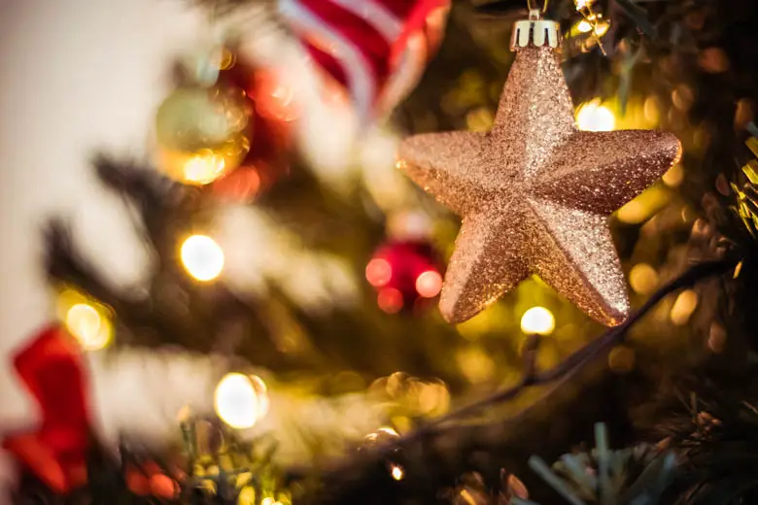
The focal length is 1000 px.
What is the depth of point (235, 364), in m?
0.412
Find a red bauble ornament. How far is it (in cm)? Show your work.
Location: (264, 131)
Endpoints: (253, 199), (266, 69)
Size in the image = sqrt((266 - 253)^2 + (199 - 69)^2) = 131 px
Actual size ≈ 5.5 cm
Depth = focal length * actual size / size in the image = 1000 * 5.5 / 131 = 42.0 cm
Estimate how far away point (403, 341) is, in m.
0.395
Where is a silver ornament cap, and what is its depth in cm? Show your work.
Location: (535, 32)
Endpoints: (511, 33), (560, 31)
Size in the image = sqrt((560 - 511)^2 + (33 - 31)^2) = 49 px
Actual size ≈ 1.3 cm
Depth = focal length * actual size / size in the image = 1000 * 1.3 / 49 = 26.5 cm
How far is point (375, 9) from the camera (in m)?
0.342
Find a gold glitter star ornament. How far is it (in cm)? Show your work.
Location: (535, 188)
Endpoints: (533, 273), (538, 14)
Size in the image = sqrt((538 - 533)^2 + (273 - 14)^2) = 259 px
Actual size ≈ 7.0 cm
Depth = focal length * actual size / size in the image = 1000 * 7.0 / 259 = 27.0 cm
